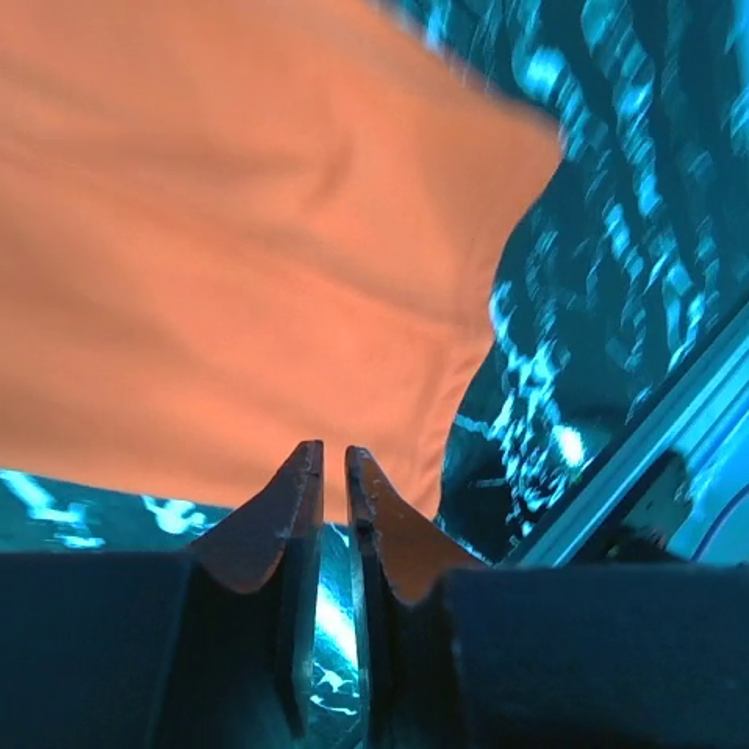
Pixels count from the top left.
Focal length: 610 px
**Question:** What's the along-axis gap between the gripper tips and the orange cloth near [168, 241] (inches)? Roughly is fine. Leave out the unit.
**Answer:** 4

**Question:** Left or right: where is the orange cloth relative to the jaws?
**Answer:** left

